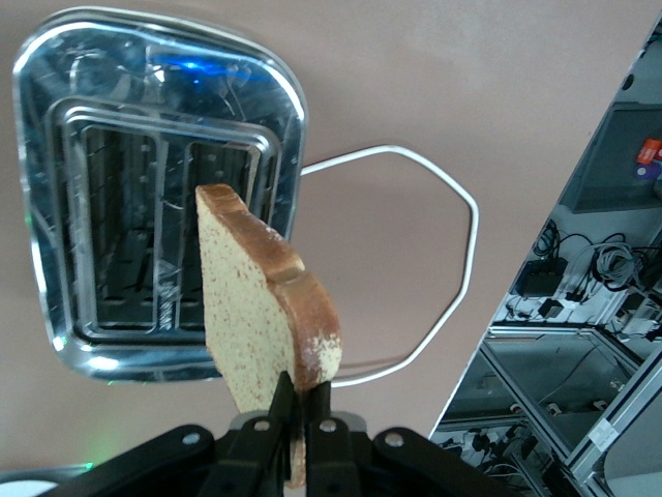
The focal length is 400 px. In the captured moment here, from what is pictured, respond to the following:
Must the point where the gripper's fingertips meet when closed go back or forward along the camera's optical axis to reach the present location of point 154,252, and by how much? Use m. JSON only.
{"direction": "forward", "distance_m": 0.089}

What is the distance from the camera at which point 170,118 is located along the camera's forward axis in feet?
0.703

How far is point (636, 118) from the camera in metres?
1.340

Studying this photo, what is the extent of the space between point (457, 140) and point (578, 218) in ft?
4.347

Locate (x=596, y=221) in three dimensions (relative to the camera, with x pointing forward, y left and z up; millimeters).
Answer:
(1559, -1032, 114)

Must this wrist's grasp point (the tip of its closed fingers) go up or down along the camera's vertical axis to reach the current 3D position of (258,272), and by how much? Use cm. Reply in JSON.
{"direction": "up", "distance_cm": 5.1}

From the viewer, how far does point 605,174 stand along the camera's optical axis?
1.429 metres

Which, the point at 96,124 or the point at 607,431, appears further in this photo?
the point at 607,431

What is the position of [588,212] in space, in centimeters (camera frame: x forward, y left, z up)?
(146.9, -94.1, 13.8)

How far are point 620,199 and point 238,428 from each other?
1799 mm

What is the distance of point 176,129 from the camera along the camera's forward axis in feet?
0.715

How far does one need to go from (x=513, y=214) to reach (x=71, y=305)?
518mm

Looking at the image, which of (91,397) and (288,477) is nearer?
(288,477)

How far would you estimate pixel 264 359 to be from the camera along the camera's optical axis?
16.3 cm

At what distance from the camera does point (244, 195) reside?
25.3 cm

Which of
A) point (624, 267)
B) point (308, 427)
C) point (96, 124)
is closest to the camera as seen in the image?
point (308, 427)

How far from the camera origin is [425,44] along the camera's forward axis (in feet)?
1.341

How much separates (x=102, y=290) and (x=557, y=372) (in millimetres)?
2442

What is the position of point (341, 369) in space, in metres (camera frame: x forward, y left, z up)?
(0.613, -0.013, -0.182)

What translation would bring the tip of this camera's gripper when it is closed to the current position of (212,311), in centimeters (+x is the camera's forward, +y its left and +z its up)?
(5.2, 5.5, 2.7)

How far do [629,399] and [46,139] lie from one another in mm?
1314

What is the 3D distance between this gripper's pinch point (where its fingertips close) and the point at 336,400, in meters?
0.517

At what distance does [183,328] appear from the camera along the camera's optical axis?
11.31 inches

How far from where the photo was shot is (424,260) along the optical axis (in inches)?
21.67

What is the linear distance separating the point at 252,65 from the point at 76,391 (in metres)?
0.495

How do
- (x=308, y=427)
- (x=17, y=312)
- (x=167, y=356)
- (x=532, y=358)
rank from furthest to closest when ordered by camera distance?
1. (x=532, y=358)
2. (x=17, y=312)
3. (x=167, y=356)
4. (x=308, y=427)

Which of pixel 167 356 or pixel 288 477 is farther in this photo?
pixel 167 356
